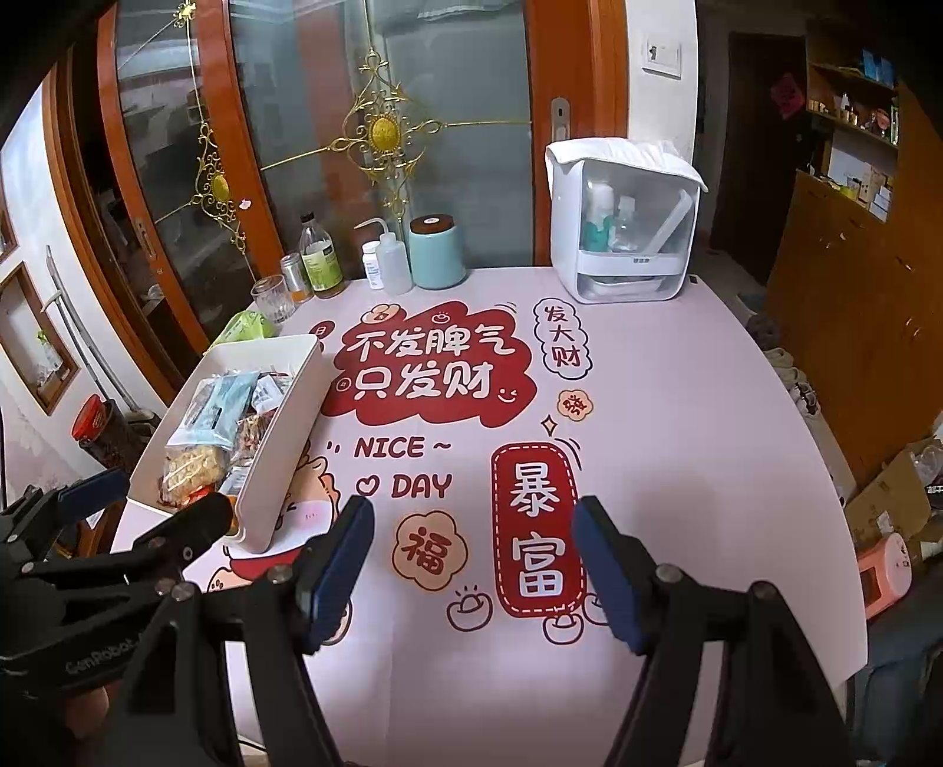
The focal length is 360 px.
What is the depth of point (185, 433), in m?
0.383
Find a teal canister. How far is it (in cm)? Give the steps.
Location: (437, 265)
Opposite edges: (409, 256), (461, 247)
Apparent span = sqrt((461 - 409)^2 + (256 - 247)^2) = 53 px
True span ≈ 10.2 cm
Depth = focal length * true span / apparent span = 360 * 10.2 / 53 = 69.3 cm
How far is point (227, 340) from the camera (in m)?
0.576
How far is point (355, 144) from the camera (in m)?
0.568
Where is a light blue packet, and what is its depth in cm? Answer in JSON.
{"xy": [214, 424], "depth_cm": 39.5}
